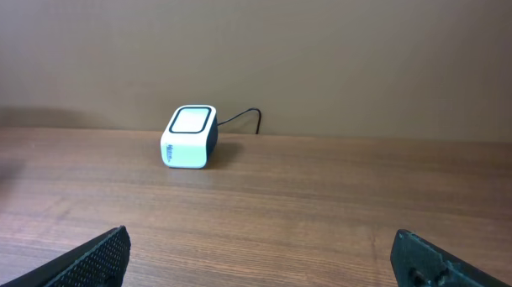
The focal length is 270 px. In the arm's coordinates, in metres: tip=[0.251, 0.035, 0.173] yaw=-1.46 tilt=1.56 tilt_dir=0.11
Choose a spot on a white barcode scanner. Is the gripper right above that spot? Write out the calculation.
White barcode scanner: at (189, 138)
Spot straight below the gripper: below the picture
Error right in the picture ≈ -0.136 m
Error up in the picture ≈ 0.378 m
Picture right, in the arm's axes = (cos(yaw), sin(yaw)) = (cos(-1.46), sin(-1.46)) = (0.111, -0.994)
Picture up, in the arm's axes = (-sin(yaw), cos(yaw)) = (0.994, 0.111)
Move = error right × picture right + error up × picture up = -0.136 × (0.111, -0.994) + 0.378 × (0.994, 0.111) = (0.361, 0.177) m
Goal = tip + move = (0.251, 0.035) + (0.361, 0.177) = (0.612, 0.212) m
Length of the move = √(0.361² + 0.177²) = 0.402 m
Lined up (within 0.02 m)? 0.402 ≥ 0.02, so no
